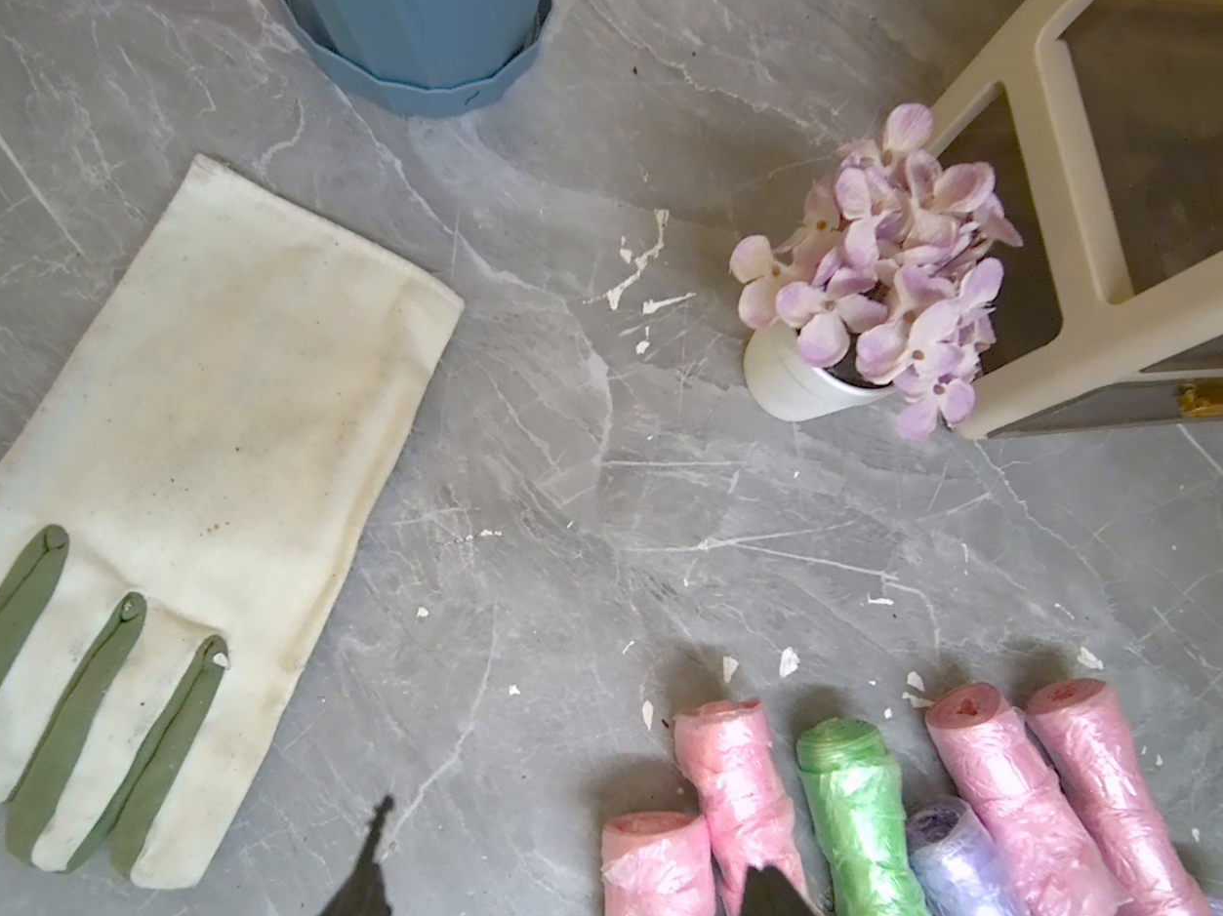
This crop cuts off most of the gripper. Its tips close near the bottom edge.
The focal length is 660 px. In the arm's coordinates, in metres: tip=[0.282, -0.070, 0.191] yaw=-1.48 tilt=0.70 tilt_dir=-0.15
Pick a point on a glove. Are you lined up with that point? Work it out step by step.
Glove: at (92, 641)
Where the gripper would land if lowered vertically: (472, 760)
Gap right in the image ≈ -0.143 m
Gap up in the image ≈ 0.044 m
Image right, in the arm's axes = (cos(yaw), sin(yaw)) = (cos(-1.48), sin(-1.48)) = (0.091, -0.996)
Image up, in the arm's axes = (-sin(yaw), cos(yaw)) = (0.996, 0.091)
Move = gap right × image right + gap up × image up = -0.143 × (0.091, -0.996) + 0.044 × (0.996, 0.091) = (0.031, 0.146) m
Target = tip + move = (0.282, -0.070) + (0.031, 0.146) = (0.313, 0.076) m
Length of the move = √(0.031² + 0.146²) = 0.149 m
Lined up (within 0.02 m)? 0.149 ≥ 0.02, so no
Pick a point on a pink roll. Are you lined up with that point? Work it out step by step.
Pink roll: at (1069, 889)
Where the gripper would land if lowered vertically: (472, 760)
Gap right in the image ≈ 0.248 m
Gap up in the image ≈ -0.053 m
Image right, in the arm's axes = (cos(yaw), sin(yaw)) = (cos(-1.48), sin(-1.48)) = (0.091, -0.996)
Image up, in the arm's axes = (-sin(yaw), cos(yaw)) = (0.996, 0.091)
Move = gap right × image right + gap up × image up = 0.248 × (0.091, -0.996) + (-0.053) × (0.996, 0.091) = (-0.030, -0.252) m
Target = tip + move = (0.282, -0.070) + (-0.030, -0.252) = (0.252, -0.322) m
Length of the move = √((-0.030)² + (-0.252)²) = 0.254 m
Lined up (within 0.02 m)? 0.254 ≥ 0.02, so no
